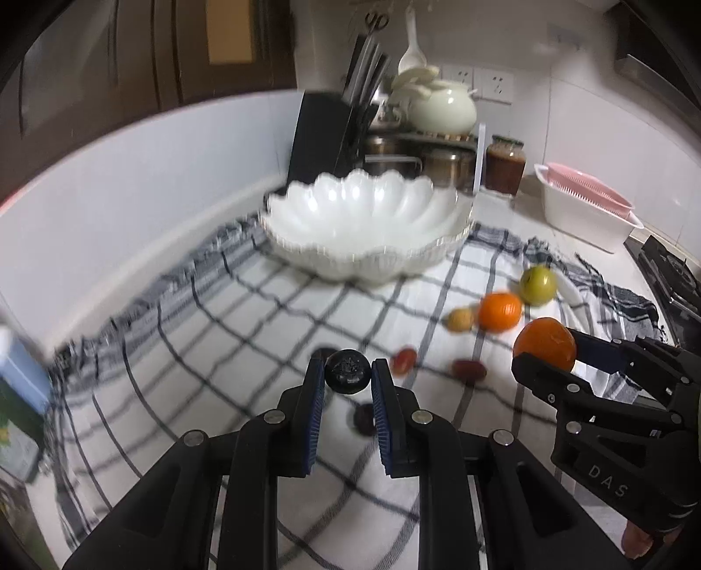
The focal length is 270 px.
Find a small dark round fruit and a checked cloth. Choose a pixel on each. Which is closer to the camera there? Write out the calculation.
Small dark round fruit: pixel (348, 372), depth ≈ 12.1 cm
Checked cloth: pixel (218, 334), depth ≈ 26.6 cm
Depths: 12.1 < 26.6
Closer to the camera: small dark round fruit
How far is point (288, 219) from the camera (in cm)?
37.8
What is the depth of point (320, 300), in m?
0.299
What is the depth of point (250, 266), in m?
0.357
